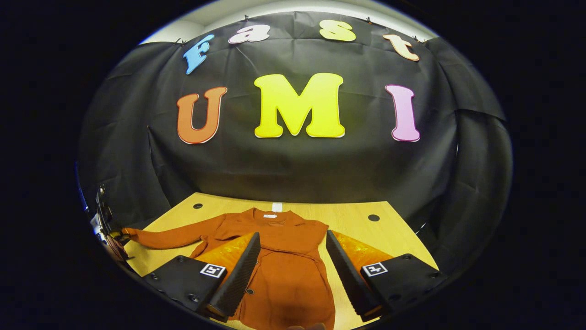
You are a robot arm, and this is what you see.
What is the Euclidean distance between the spot at x=250, y=123 and the spot at x=223, y=166? Answer in mm.
Answer: Estimated: 250 millimetres.
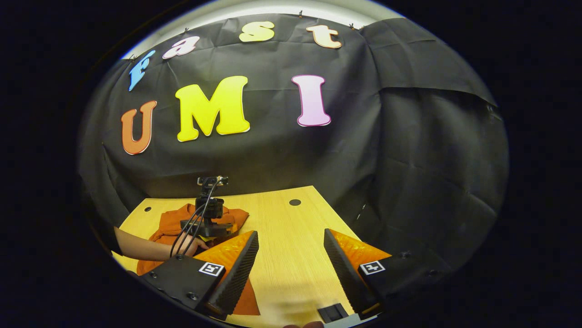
What is the Euclidean distance between the spot at x=257, y=129 and the spot at x=302, y=69? Answer in mm.
Answer: Estimated: 415 millimetres.
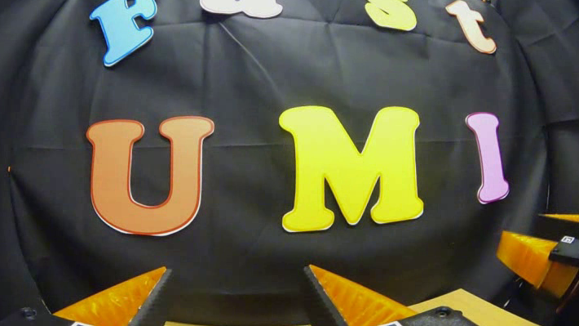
What is the Euclidean distance between the spot at x=66, y=70 and the spot at x=390, y=113? Answer in mm.
Answer: Estimated: 880 millimetres.
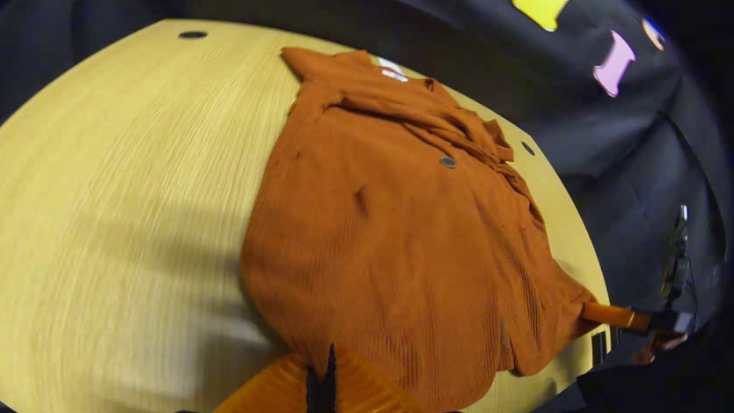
What is the Euclidean distance between the spot at x=341, y=204 and the spot at x=430, y=155? Answer in mm.
Answer: Estimated: 179 millimetres.
